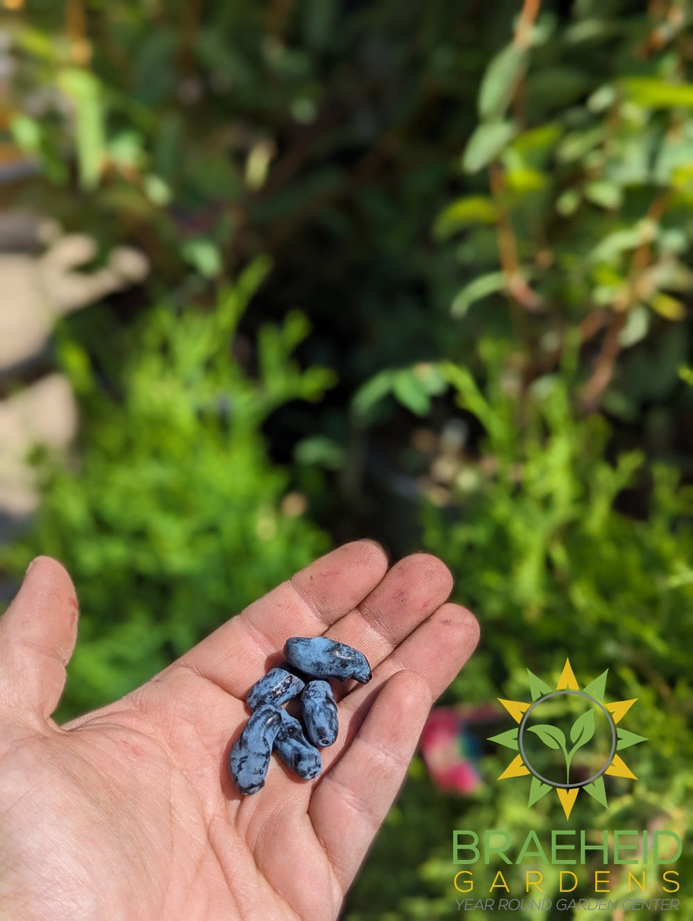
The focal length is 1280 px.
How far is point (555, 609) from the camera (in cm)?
43.1
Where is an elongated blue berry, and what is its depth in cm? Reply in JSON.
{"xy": [254, 750], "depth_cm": 35.0}
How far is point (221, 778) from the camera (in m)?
0.359
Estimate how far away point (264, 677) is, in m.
0.372
